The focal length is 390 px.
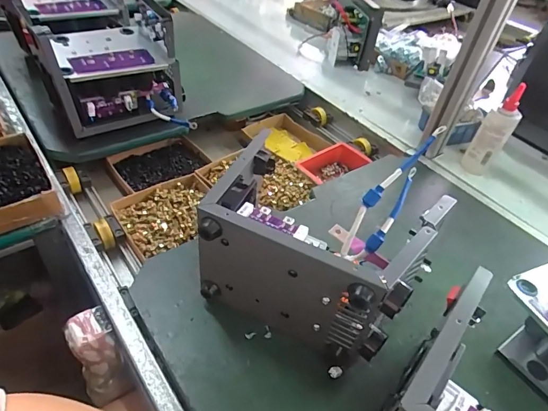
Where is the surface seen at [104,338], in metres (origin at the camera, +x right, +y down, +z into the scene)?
(-0.207, 0.163, 0.478)

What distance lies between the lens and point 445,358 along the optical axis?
0.313 m

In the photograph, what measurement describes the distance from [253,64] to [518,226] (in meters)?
0.696

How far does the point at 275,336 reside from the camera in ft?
1.552

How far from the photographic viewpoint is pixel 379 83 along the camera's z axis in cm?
106.7

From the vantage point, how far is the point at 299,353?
45.5cm

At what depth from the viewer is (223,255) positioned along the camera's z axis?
1.435 feet

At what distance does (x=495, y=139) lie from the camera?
0.718 m

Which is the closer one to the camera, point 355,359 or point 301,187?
point 355,359

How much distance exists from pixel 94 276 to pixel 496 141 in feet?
2.321

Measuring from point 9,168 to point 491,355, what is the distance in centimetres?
72.5

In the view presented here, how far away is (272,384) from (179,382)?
10.1 cm

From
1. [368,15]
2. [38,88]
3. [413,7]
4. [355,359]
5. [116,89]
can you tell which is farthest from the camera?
[413,7]

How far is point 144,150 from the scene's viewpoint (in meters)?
0.791

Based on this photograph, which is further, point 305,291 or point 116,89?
point 116,89

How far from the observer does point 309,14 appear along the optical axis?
1.349 meters

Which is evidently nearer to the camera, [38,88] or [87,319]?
[87,319]

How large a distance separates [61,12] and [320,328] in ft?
2.689

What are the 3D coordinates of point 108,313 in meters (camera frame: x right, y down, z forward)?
(-0.202, 0.132, 0.479)

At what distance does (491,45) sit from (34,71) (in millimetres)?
940

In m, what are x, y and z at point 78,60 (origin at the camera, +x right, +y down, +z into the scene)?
(-0.328, -0.243, 0.658)

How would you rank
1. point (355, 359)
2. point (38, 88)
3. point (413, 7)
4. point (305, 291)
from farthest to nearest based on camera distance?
point (413, 7) → point (38, 88) → point (355, 359) → point (305, 291)

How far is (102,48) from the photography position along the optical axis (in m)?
0.691
